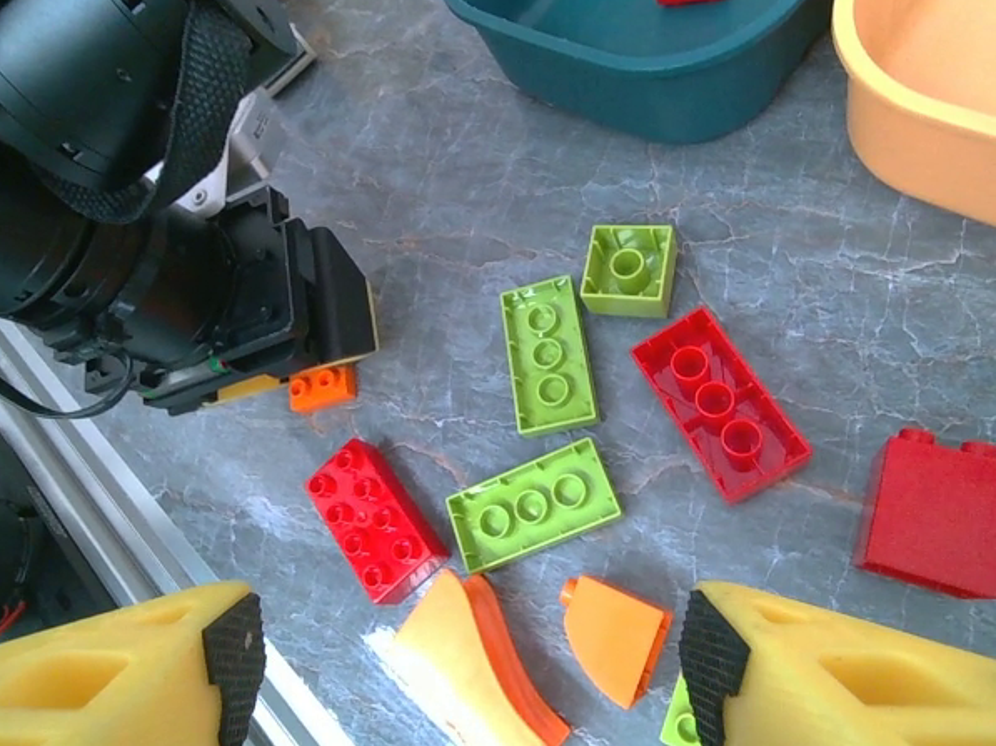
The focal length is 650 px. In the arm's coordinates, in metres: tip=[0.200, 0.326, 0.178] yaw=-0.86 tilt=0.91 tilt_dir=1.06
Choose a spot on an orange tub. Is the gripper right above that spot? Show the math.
Orange tub: at (913, 30)
Where the gripper would land: (638, 619)
Offset right in the picture ≈ 0.126 m
Offset up in the picture ≈ 0.216 m
Picture right, in the arm's axes = (cos(yaw), sin(yaw)) = (cos(-0.86), sin(-0.86)) = (0.652, -0.758)
Picture up, in the arm's axes = (-sin(yaw), cos(yaw)) = (0.758, 0.652)
Move = offset right * picture right + offset up * picture up = 0.126 * (0.652, -0.758) + 0.216 * (0.758, 0.652) = (0.246, 0.045) m
Target = tip + move = (0.200, 0.326) + (0.246, 0.045) = (0.446, 0.371) m
Length of the move = sqrt(0.246^2 + 0.045^2) = 0.250 m
Lined up (within 0.02 m)? 0.250 >= 0.02, so no
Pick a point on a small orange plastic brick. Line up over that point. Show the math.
Small orange plastic brick: at (616, 631)
Where the gripper would land: (638, 619)
Offset right in the picture ≈ -0.007 m
Offset up in the picture ≈ -0.003 m
Picture right, in the arm's axes = (cos(yaw), sin(yaw)) = (cos(-0.86), sin(-0.86)) = (0.652, -0.758)
Picture up, in the arm's axes = (-sin(yaw), cos(yaw)) = (0.758, 0.652)
Move = offset right * picture right + offset up * picture up = -0.007 * (0.652, -0.758) + (-0.003) * (0.758, 0.652) = (-0.007, 0.003) m
Target = tip + move = (0.200, 0.326) + (-0.007, 0.003) = (0.193, 0.329) m
Length of the move = sqrt((-0.007)^2 + 0.003^2) = 0.008 m
Lined up before the move (within 0.02 m)? 0.008 < 0.02, so yes
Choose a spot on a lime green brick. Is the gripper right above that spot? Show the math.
Lime green brick: at (631, 264)
Where the gripper would land: (638, 619)
Offset right in the picture ≈ 0.008 m
Offset up in the picture ≈ 0.133 m
Picture right, in the arm's axes = (cos(yaw), sin(yaw)) = (cos(-0.86), sin(-0.86)) = (0.652, -0.758)
Picture up, in the arm's axes = (-sin(yaw), cos(yaw)) = (0.758, 0.652)
Move = offset right * picture right + offset up * picture up = 0.008 * (0.652, -0.758) + 0.133 * (0.758, 0.652) = (0.106, 0.081) m
Target = tip + move = (0.200, 0.326) + (0.106, 0.081) = (0.306, 0.407) m
Length of the move = sqrt(0.106^2 + 0.081^2) = 0.133 m
Lined up (within 0.02 m)? 0.133 >= 0.02, so no
